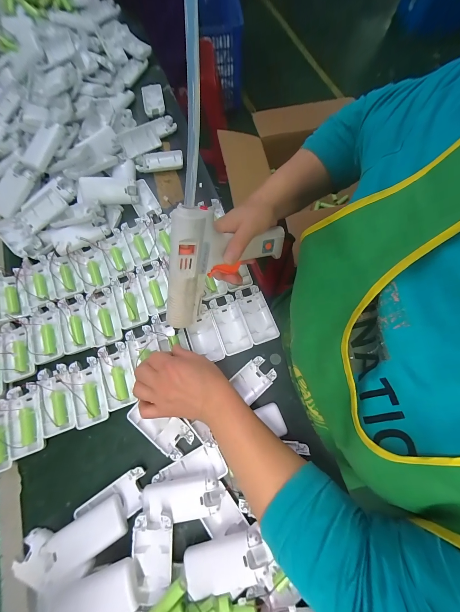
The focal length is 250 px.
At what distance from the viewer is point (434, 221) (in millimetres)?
180

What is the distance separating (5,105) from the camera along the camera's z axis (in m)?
0.56

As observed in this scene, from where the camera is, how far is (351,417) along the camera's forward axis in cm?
20.5

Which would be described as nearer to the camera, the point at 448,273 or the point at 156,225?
the point at 448,273

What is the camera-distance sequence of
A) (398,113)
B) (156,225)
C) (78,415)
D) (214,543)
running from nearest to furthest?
(398,113) < (214,543) < (78,415) < (156,225)

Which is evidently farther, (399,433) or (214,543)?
(214,543)

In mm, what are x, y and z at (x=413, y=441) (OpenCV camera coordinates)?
(131, 97, 175)

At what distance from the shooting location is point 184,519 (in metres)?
0.30

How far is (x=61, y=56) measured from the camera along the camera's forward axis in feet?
1.91

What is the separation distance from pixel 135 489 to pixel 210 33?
233.9cm

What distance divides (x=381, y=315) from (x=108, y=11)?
48.46 inches

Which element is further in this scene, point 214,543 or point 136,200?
point 136,200

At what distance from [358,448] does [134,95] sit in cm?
85.9

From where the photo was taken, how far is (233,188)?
3.011ft

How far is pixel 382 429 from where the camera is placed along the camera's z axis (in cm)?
19.4

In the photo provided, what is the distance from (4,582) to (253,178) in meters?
1.06

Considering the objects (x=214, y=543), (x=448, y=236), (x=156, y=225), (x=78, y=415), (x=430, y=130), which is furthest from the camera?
(x=156, y=225)

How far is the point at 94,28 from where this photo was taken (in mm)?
668

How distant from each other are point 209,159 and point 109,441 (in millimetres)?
1378

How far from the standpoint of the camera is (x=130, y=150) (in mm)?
522

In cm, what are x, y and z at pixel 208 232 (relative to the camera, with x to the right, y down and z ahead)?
(-2.7, -9.1, 30.5)

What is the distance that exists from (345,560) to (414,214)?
0.28m

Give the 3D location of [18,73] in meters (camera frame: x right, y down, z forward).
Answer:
(-0.505, -0.556, 0.584)
